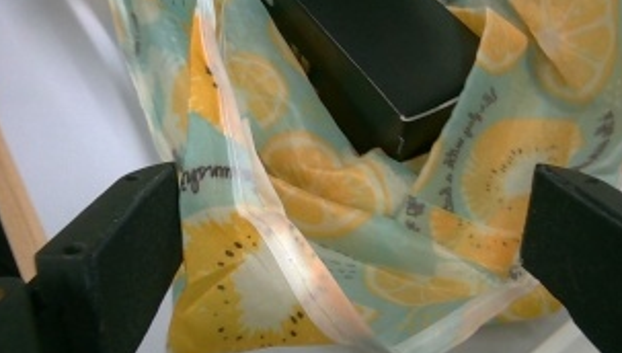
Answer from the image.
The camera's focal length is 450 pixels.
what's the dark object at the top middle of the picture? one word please box
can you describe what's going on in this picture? a gripper's two dark jaws are spread open over a soft pouch or bag with a zip-like strip along its opening. it's printed with yellow and orange fruit on a pale blue-green background, and a dark item is resting on it. the surface underneath looks whitish.
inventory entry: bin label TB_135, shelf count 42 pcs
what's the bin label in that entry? the bin label is TB_135.
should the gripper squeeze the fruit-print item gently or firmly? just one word gently
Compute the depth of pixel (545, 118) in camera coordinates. In camera coordinates, pixel (545, 118) has a depth of 15.7 cm.
